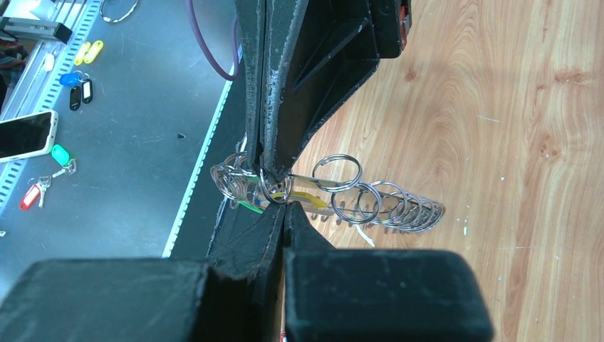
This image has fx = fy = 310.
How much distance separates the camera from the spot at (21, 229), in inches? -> I'd say 19.4 inches.
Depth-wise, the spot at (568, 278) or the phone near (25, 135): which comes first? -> The spot at (568, 278) is closer.
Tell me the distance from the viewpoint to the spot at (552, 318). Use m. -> It's about 0.287 metres away.
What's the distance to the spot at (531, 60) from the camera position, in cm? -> That's 35.4 centimetres.
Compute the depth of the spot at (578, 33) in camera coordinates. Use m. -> Its depth is about 0.349 metres.
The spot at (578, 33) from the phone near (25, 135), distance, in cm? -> Approximately 83.0 centimetres.
